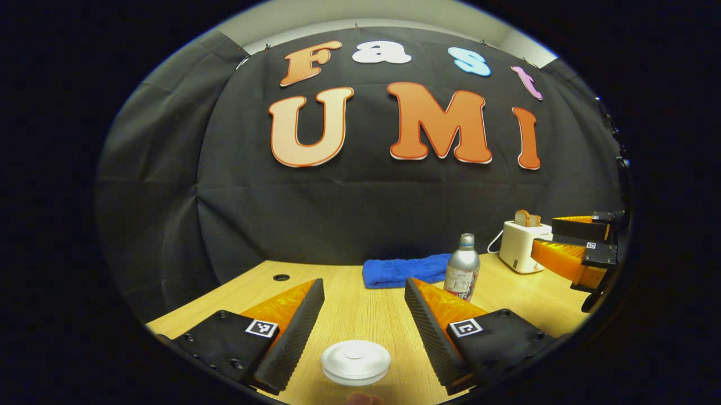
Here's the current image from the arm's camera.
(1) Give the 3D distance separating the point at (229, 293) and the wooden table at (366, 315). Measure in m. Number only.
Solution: 0.362
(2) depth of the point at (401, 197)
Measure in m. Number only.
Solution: 0.554
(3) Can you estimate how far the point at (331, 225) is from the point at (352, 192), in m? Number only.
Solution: 0.145
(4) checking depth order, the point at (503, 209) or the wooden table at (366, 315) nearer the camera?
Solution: wooden table at (366, 315)
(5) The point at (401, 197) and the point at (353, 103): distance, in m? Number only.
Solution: 0.401
